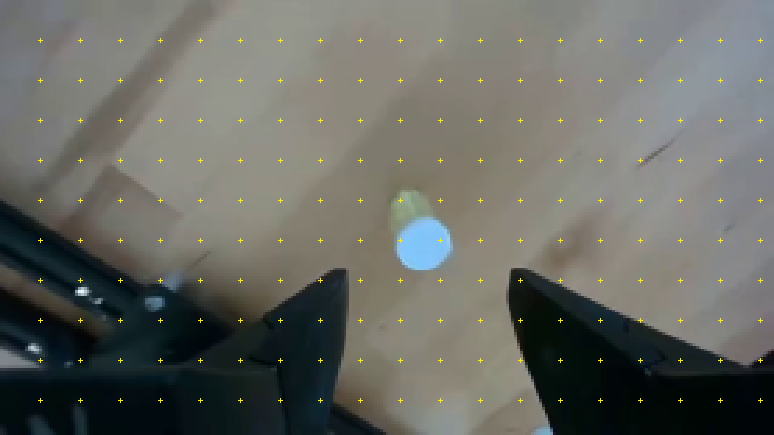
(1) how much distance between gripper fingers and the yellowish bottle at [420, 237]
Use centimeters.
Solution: approx 8.4 cm
